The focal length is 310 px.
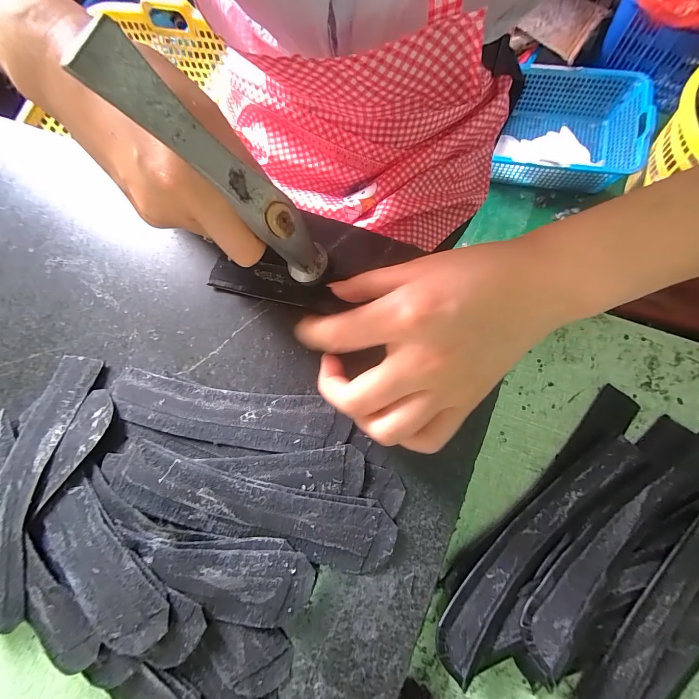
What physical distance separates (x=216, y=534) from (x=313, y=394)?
98mm

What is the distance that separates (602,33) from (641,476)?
157.6cm

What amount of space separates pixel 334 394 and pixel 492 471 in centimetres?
12.0

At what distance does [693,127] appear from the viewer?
740 millimetres

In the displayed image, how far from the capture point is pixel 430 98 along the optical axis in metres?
0.215

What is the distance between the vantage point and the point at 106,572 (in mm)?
173

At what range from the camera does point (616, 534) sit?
0.175 metres

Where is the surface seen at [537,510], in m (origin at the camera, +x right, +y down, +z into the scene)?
(0.113, 0.097, 0.187)

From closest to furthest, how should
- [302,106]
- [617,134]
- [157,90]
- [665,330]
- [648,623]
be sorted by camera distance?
[157,90] < [648,623] < [665,330] < [302,106] < [617,134]

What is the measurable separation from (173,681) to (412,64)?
37.7 centimetres

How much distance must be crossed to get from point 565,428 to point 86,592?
11.86 inches

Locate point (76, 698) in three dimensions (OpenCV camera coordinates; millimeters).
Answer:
(-176, 226, 200)

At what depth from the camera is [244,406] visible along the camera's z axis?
0.665ft

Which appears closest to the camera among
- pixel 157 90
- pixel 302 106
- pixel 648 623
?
pixel 157 90

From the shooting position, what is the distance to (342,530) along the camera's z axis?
17.7 centimetres

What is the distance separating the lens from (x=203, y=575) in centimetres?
17.2

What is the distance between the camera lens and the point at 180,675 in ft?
0.555

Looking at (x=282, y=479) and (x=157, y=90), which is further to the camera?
(x=282, y=479)

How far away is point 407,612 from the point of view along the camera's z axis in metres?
0.169

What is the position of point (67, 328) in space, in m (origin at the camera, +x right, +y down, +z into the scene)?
(-0.216, -0.016, 0.237)

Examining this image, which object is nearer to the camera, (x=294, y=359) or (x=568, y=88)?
(x=294, y=359)

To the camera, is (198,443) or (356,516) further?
(198,443)

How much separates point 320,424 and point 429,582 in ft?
0.347
